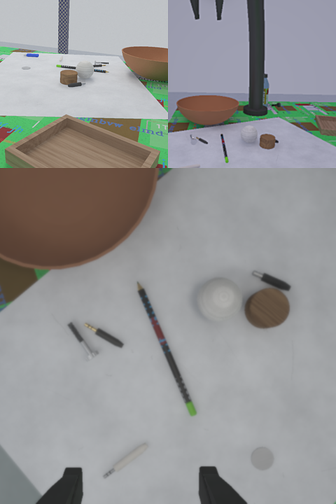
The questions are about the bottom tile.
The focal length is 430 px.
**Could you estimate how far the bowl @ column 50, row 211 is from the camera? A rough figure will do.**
0.43m

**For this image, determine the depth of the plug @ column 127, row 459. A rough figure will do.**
0.42m

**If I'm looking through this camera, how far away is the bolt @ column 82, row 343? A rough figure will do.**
0.42m

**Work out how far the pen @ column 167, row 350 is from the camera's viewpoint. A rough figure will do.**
0.43m

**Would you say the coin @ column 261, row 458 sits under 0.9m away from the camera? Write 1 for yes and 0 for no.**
1

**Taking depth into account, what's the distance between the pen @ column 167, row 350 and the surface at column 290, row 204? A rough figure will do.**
0.20m

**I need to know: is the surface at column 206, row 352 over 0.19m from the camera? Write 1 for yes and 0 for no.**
1

